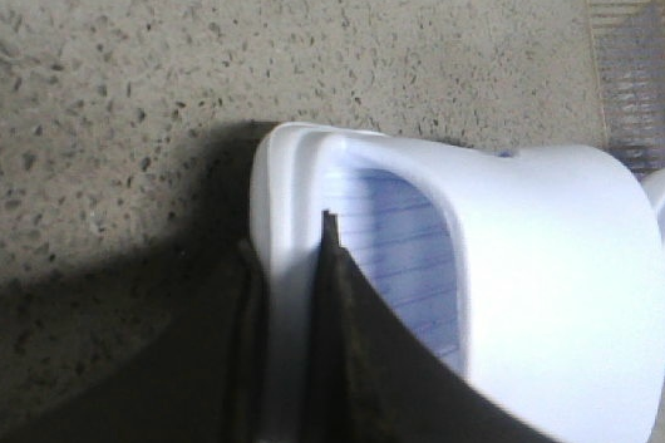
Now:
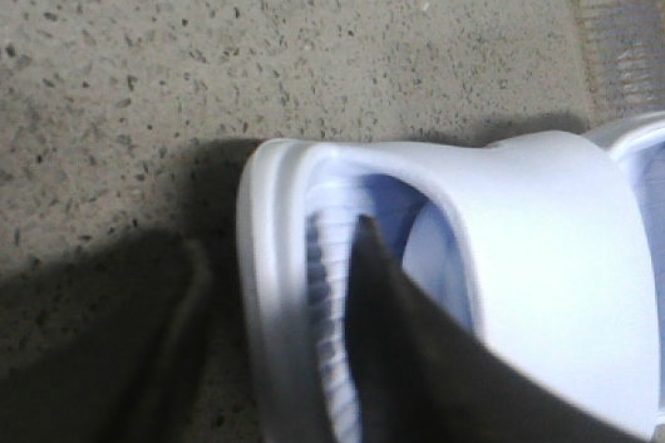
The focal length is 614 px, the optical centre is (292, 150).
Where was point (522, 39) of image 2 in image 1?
[535, 50]
